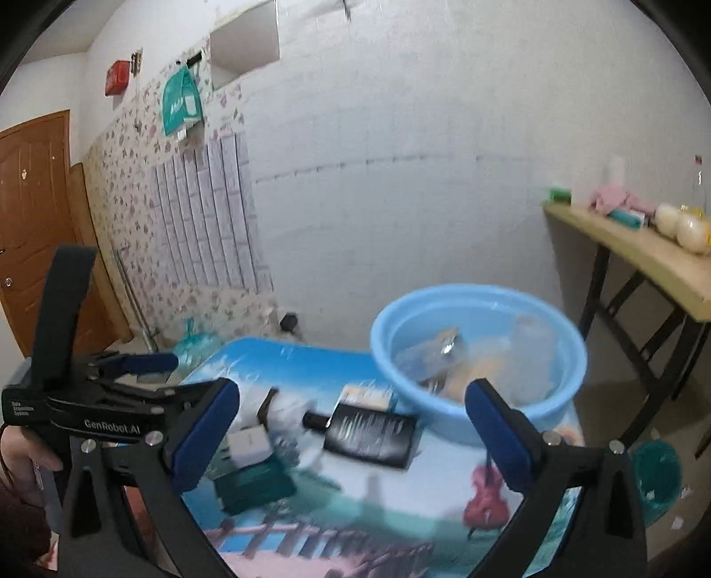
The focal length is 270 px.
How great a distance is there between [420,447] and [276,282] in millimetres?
822

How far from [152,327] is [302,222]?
139.6 centimetres

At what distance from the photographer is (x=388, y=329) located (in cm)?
32.7

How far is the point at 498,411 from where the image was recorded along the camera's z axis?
8.2cm

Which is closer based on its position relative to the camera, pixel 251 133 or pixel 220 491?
pixel 220 491

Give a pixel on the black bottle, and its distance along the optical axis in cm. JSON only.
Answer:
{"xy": [371, 431], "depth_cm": 25.3}

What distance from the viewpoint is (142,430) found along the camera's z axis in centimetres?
9.9

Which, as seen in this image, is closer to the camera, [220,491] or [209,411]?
[209,411]

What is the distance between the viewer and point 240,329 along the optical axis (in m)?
1.156

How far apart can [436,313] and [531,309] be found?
142 mm

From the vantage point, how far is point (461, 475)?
0.706 ft

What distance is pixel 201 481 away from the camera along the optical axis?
0.219 metres

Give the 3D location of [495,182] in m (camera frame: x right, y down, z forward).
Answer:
(0.379, -0.311, 0.604)

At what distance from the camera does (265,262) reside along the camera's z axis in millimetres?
942

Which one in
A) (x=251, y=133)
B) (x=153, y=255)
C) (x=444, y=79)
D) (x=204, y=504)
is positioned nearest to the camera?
(x=204, y=504)

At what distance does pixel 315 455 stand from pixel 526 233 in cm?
73.5

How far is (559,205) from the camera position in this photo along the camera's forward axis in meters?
0.501

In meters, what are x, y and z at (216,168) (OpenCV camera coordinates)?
(-0.495, -0.474, 0.820)
